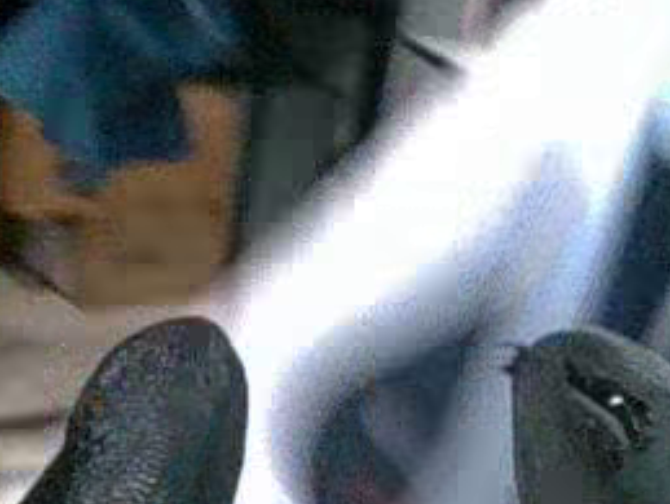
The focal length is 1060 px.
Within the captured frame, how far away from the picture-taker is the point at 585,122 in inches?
6.77

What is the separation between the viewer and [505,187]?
0.17 metres

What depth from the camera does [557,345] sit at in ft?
0.30

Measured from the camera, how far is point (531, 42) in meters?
0.17

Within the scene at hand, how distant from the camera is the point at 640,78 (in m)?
0.17

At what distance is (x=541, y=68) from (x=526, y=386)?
0.287 ft

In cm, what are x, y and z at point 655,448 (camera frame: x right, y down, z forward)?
(2.2, 1.4, 7.4)

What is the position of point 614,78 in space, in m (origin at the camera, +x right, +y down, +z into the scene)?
(0.045, -0.028, 0.172)

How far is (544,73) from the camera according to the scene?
0.17 m

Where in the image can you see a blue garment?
[99, 24]

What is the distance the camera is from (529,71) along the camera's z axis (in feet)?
0.57

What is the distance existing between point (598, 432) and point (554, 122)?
100 mm

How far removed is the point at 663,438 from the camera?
75 millimetres

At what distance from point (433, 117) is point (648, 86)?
3.4cm

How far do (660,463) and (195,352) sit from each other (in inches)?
1.48
